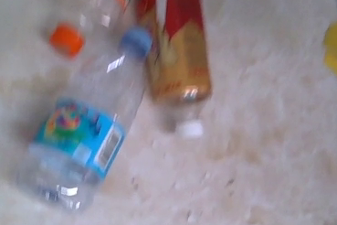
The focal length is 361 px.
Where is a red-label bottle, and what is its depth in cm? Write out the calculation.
Position in the image: (176, 46)
Edges: (151, 40), (204, 32)
Size in the image = sqrt((204 - 151)**2 + (40 - 32)**2) = 54 px
Real size ~ 5.9 cm
Distance = focal length * real size / size in the image = 361 * 5.9 / 54 = 39.4 cm
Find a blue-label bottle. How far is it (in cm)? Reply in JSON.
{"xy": [76, 134], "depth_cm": 29.3}
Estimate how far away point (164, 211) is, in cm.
40.7
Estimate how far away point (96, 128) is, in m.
0.301
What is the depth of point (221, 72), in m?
0.491
